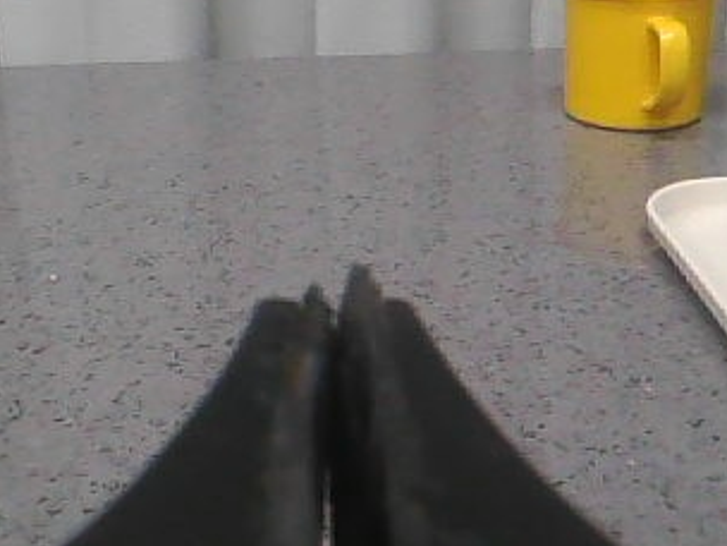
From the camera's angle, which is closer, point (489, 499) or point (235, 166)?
point (489, 499)

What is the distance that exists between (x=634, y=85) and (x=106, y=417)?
0.317m

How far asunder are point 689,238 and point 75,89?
38.1 centimetres

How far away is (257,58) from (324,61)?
4.5cm

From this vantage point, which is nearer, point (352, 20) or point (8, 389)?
point (8, 389)

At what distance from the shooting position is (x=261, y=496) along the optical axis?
8.1cm

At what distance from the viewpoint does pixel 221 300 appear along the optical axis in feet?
1.311

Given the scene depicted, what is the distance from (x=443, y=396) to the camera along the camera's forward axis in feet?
0.330

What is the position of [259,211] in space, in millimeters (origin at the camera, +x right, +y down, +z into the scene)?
(-42, -25, 474)

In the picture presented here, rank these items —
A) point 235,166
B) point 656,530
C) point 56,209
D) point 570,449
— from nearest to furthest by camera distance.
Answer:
point 656,530 < point 570,449 < point 56,209 < point 235,166

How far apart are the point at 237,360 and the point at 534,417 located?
228 mm

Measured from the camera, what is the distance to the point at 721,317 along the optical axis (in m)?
0.360

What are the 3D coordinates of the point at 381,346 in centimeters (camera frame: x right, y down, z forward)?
(0.2, 0.7, 10.9)

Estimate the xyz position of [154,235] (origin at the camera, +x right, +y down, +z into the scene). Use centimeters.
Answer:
(-8.1, -1.4, 45.6)

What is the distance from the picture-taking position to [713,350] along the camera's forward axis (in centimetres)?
36.1

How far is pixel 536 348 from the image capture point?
1.188 feet

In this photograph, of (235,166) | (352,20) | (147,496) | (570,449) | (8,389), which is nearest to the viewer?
(147,496)

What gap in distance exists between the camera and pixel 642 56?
1.756 ft

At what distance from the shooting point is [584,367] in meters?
0.351

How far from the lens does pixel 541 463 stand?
0.307m

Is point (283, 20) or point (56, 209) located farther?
point (283, 20)

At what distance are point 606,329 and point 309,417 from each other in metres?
0.286

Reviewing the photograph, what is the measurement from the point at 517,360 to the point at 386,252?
0.298 ft
